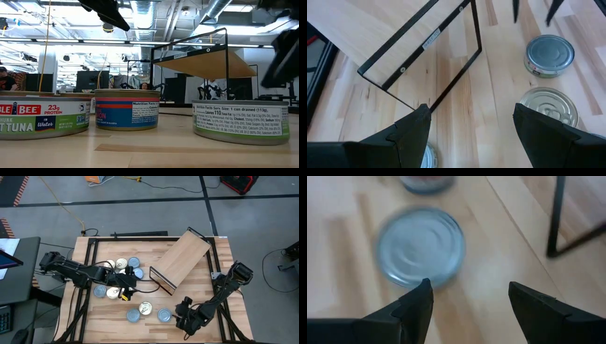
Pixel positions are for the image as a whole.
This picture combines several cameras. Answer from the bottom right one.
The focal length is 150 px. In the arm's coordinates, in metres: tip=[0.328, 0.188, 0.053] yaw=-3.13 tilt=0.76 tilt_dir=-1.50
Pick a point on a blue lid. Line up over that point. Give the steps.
Blue lid: pixel (419, 246)
Going straight down, the gripper lands at: (471, 297)
Error right in the picture ≈ -0.049 m
Error up in the picture ≈ 0.042 m
Picture right, in the arm's axes = (cos(yaw), sin(yaw)) = (cos(-3.13), sin(-3.13)) = (-1.000, -0.012)
Picture up, in the arm's axes = (-sin(yaw), cos(yaw)) = (0.012, -1.000)
Move = error right × picture right + error up × picture up = -0.049 × (-1.000, -0.012) + 0.042 × (0.012, -1.000) = (0.050, -0.041) m
Goal = tip + move = (0.328, 0.188) + (0.050, -0.041) = (0.378, 0.147) m
Length of the move = √(0.050² + (-0.041)²) = 0.065 m
Lined up to begin with (within 0.02 m)? 0.065 ≥ 0.02, so no
